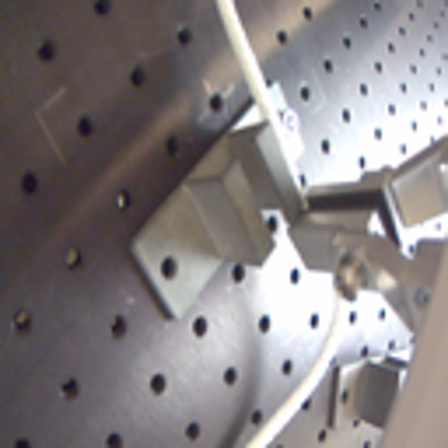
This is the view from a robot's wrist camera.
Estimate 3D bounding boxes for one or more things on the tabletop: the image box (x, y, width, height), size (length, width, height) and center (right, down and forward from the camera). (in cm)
metal angle bracket: [133, 144, 140, 174]; [4.7, 3.0, 2.8]; [-0.5, 0.3, 13.5] cm

